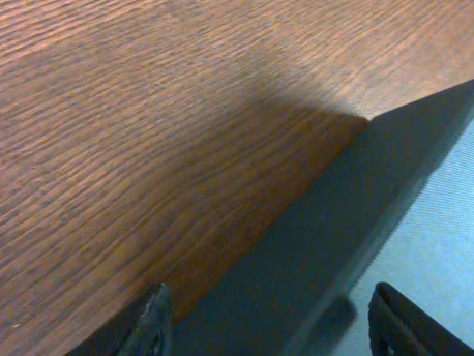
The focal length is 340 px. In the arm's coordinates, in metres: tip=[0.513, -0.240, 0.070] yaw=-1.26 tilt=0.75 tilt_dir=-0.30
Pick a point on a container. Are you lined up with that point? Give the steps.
Container: pixel (466, 235)
Going straight down, the gripper lands at: (200, 271)
Error right in the image ≈ 0.084 m
Error up in the image ≈ 0.019 m
Image right, in the arm's axes = (cos(yaw), sin(yaw)) = (cos(-1.26), sin(-1.26)) = (0.306, -0.952)
Image up, in the arm's axes = (-sin(yaw), cos(yaw)) = (0.952, 0.306)
Move = error right · image right + error up · image up = 0.084 · (0.306, -0.952) + 0.019 · (0.952, 0.306) = (0.044, -0.074) m
New position = tip + move = (0.513, -0.240) + (0.044, -0.074) = (0.557, -0.314) m
Distance to move = √(0.044² + (-0.074)²) = 0.086 m
Lined up (within 0.02 m)? 0.086 ≥ 0.02, so no
